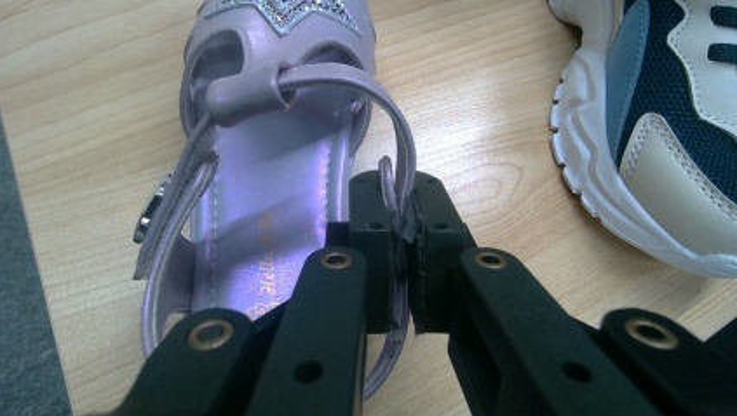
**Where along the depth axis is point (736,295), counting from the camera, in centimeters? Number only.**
17.2

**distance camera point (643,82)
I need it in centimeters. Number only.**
14.6

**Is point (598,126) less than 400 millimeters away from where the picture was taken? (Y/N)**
Y

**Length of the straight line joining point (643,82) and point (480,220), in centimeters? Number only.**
8.2

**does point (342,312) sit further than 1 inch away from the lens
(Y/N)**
Y

